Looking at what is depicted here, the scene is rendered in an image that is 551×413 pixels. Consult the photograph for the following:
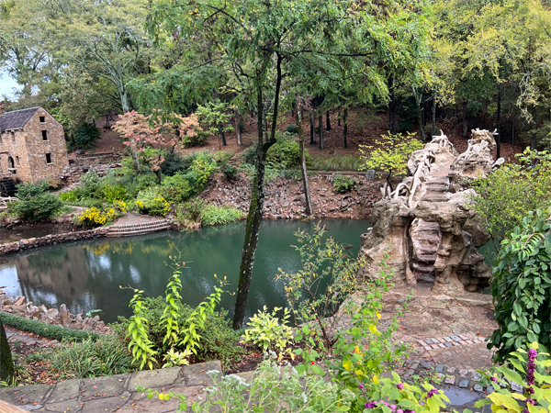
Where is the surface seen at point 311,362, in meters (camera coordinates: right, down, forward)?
(0.26, 1.13, 2.53)

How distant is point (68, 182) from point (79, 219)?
7.78 meters

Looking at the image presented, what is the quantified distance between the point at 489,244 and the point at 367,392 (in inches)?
540

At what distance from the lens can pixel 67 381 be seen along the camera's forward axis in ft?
11.0

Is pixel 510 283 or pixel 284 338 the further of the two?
pixel 284 338

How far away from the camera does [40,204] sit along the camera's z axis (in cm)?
1759

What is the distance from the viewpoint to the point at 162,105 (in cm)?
672

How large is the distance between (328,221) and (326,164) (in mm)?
4621

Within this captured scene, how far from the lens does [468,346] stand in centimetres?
560

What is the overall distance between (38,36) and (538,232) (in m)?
35.0

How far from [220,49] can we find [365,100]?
301 cm

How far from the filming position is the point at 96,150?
92.8ft

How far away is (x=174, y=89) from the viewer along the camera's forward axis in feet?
20.8

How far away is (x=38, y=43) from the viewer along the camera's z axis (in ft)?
92.8

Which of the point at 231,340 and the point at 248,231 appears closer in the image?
the point at 231,340

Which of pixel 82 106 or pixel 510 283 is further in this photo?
pixel 82 106

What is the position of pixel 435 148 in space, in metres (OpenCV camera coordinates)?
(6.25, -2.28, 13.66)

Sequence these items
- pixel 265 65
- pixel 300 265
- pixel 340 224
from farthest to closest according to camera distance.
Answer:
pixel 340 224
pixel 300 265
pixel 265 65

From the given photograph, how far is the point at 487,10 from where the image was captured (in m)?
16.5

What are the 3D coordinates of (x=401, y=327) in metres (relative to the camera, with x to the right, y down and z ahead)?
(2.26, 2.17, 6.28)

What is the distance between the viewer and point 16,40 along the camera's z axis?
2812 cm

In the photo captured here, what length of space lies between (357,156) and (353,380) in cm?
2019

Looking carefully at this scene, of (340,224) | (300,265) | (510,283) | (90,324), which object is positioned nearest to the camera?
(510,283)
